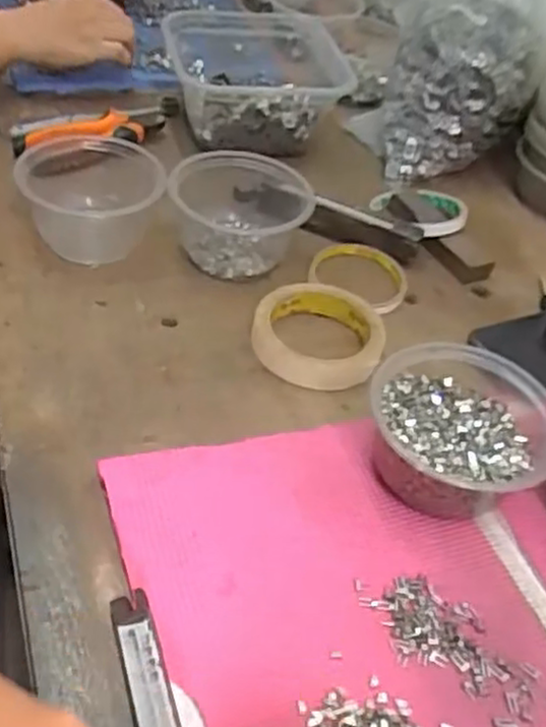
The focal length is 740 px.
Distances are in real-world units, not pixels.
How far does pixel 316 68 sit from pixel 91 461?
0.553 m

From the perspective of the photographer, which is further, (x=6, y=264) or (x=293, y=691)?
(x=6, y=264)

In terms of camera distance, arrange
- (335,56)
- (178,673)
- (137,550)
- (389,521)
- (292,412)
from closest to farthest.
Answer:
(178,673) < (137,550) < (389,521) < (292,412) < (335,56)

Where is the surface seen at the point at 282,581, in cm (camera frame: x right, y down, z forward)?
(0.5, 12.5, 41.0)

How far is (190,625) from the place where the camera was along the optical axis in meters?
0.380

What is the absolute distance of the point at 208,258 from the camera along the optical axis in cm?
62.4

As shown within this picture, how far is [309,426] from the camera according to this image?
51.2 centimetres

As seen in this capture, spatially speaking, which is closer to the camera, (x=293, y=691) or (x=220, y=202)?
(x=293, y=691)

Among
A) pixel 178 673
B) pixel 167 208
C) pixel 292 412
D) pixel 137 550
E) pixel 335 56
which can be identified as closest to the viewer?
pixel 178 673

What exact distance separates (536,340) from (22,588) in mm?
552

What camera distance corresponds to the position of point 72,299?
0.570 m

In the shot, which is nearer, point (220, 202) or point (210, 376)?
point (210, 376)

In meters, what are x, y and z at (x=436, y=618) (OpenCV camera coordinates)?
(0.091, 0.144, 0.407)

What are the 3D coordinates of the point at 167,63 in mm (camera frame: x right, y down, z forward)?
(-119, -322, 842)

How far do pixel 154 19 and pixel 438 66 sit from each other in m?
0.395

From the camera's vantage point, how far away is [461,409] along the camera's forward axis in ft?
1.604

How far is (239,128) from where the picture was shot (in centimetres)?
73.1

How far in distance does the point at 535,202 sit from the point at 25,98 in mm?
525

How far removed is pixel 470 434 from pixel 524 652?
138mm

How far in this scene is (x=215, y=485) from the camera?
45.2cm

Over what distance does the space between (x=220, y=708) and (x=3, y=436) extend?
0.732ft

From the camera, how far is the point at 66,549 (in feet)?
1.349

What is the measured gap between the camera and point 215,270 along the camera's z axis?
61.8 cm
